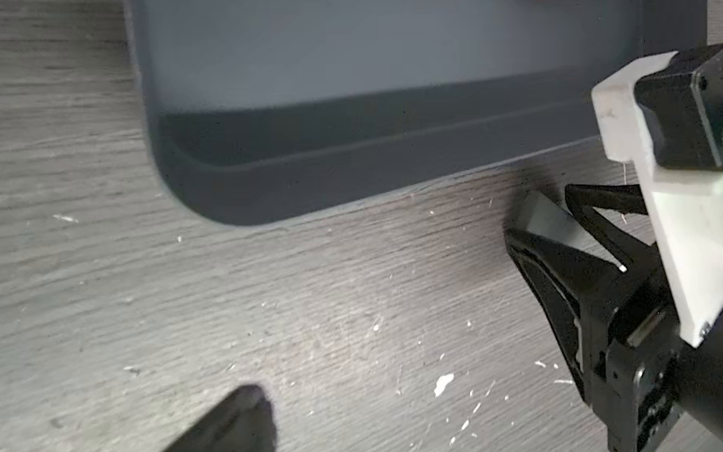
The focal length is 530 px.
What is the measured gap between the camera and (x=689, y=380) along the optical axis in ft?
0.592

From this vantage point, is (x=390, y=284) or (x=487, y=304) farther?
(x=487, y=304)

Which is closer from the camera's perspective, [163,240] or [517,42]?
[163,240]

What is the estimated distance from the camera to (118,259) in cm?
20.0

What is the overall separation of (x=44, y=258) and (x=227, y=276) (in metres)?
0.051

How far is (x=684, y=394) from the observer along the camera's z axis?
183 mm

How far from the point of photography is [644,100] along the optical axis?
0.480 feet

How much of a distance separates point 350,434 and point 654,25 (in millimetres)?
255

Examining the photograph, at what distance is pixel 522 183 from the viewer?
26.8cm

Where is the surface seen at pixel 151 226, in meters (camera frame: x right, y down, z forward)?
(-0.063, -0.002, 0.201)

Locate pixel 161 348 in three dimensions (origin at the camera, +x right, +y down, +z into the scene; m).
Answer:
(-0.061, 0.035, 0.213)

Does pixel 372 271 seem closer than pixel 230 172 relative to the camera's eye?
No

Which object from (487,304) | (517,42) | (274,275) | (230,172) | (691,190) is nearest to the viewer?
(691,190)

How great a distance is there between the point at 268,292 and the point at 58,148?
7.9 cm

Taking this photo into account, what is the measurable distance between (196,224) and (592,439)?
271 millimetres

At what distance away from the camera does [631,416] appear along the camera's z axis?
0.622ft

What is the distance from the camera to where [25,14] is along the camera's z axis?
173 mm

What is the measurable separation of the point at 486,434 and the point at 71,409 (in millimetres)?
181

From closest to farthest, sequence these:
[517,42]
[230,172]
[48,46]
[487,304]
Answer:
[48,46], [230,172], [517,42], [487,304]

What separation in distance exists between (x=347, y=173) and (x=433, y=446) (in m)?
0.144

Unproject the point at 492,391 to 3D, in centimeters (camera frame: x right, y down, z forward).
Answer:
(7.0, 8.0, 28.8)

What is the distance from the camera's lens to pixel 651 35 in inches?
10.85

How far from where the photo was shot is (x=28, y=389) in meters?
0.200
